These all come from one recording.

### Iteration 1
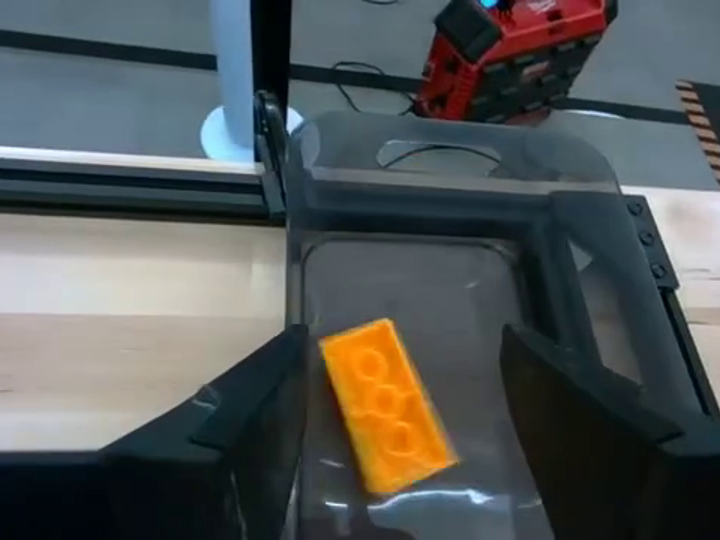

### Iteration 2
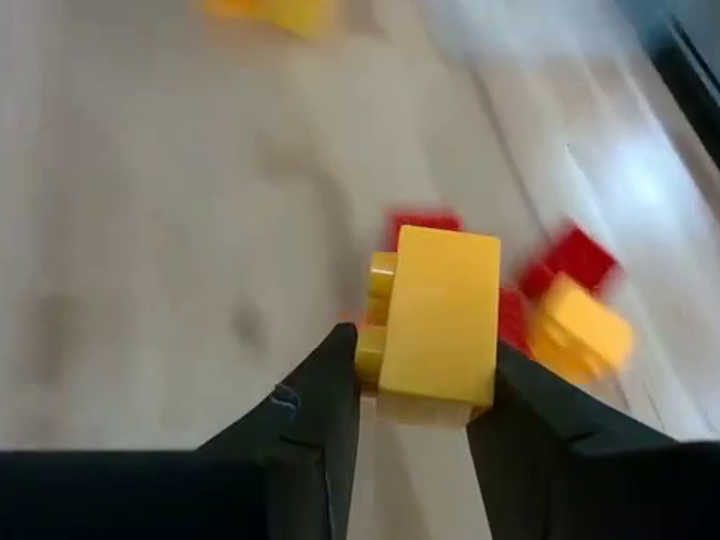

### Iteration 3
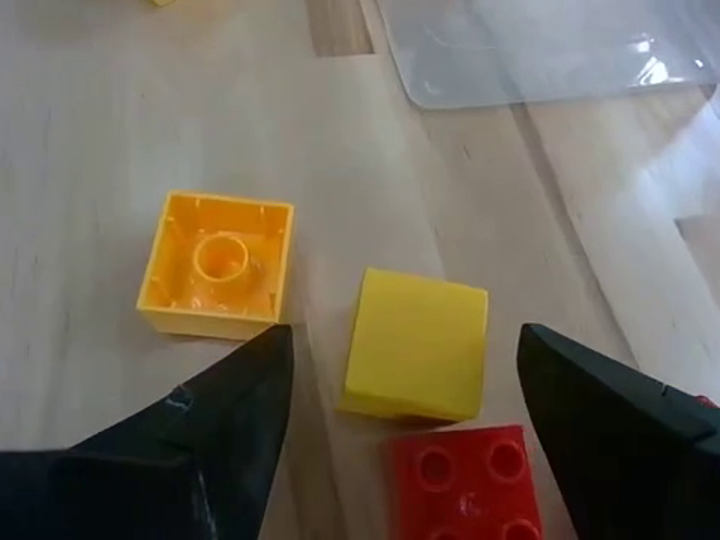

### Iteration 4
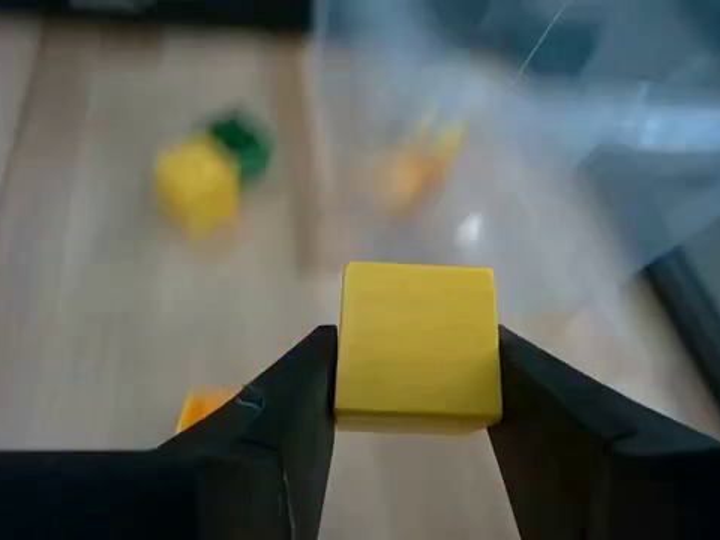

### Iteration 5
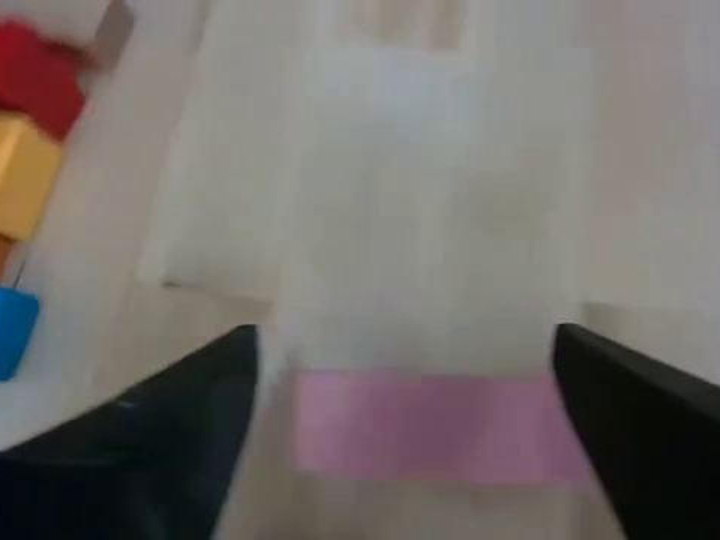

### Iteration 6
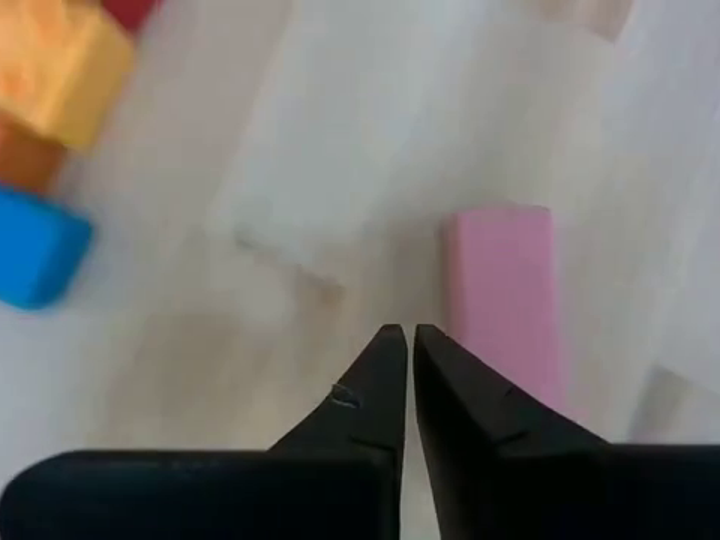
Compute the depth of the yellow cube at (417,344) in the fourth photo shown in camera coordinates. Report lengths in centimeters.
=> Roughly 9.2 centimetres from the viewpoint.
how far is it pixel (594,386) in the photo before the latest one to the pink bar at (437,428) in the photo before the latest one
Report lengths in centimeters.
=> That's roughly 5.2 centimetres.
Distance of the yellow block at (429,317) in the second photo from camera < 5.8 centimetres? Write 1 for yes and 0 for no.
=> 0
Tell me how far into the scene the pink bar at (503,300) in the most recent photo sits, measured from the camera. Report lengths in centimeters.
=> The depth is 12.2 centimetres.
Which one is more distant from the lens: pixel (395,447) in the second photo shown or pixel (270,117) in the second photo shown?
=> I think pixel (270,117) in the second photo shown.
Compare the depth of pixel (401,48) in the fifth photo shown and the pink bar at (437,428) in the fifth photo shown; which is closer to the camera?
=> The pink bar at (437,428) in the fifth photo shown, by the look of it.
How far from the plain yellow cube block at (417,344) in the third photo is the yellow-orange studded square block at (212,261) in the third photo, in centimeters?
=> I get 5.4 centimetres.
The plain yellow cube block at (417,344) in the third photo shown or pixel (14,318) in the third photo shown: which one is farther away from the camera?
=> Pixel (14,318) in the third photo shown lies farther out.
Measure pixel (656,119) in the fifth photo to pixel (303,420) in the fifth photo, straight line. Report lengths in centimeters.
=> Estimated: 14.4 centimetres.
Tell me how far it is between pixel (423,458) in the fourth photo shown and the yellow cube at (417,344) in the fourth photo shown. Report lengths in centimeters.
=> I get 12.5 centimetres.
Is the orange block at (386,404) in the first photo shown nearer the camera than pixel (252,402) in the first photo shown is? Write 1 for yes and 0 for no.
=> 0
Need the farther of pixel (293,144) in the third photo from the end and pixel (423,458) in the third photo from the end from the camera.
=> It's pixel (293,144) in the third photo from the end.
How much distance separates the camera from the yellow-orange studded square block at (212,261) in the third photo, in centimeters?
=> Roughly 12.1 centimetres.
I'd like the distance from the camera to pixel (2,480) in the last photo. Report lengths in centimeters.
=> Roughly 12.8 centimetres.
